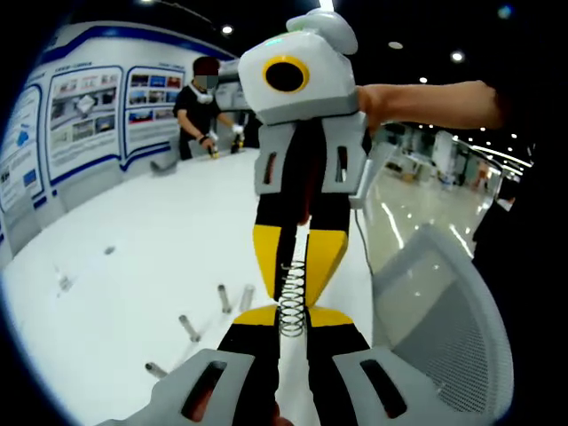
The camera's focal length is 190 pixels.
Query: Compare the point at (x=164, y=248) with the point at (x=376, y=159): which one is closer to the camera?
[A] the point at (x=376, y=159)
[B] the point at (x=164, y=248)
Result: [B]
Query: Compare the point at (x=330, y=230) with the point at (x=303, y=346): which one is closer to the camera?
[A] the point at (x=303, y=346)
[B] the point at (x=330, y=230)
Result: [B]
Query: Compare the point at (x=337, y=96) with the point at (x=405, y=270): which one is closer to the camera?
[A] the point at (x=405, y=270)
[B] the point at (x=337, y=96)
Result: [B]
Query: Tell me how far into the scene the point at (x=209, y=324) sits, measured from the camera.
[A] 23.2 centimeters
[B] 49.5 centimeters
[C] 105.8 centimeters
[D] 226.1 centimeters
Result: [A]
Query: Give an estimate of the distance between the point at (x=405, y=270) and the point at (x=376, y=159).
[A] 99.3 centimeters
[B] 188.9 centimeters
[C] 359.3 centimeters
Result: [A]
